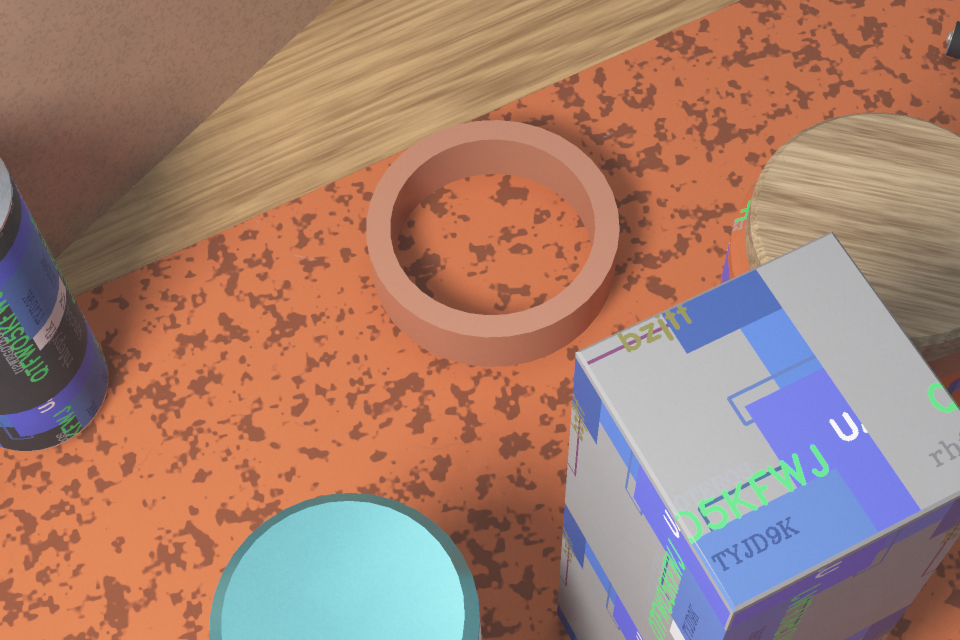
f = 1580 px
Query: Report the depth value at the point at (602,529). No need to be exact.
Result: roughly 415 millimeters
Query: Between the point at (847,206) and the point at (549,344), which is further from where the shot was taken?
Result: the point at (549,344)
Query: Quick one: depth of the point at (788,566)? No need to be exact.
Result: roughly 336 millimeters
Query: Judging by depth only, is the point at (54,297) nearer to the viewer than the point at (379,205)?
Result: yep
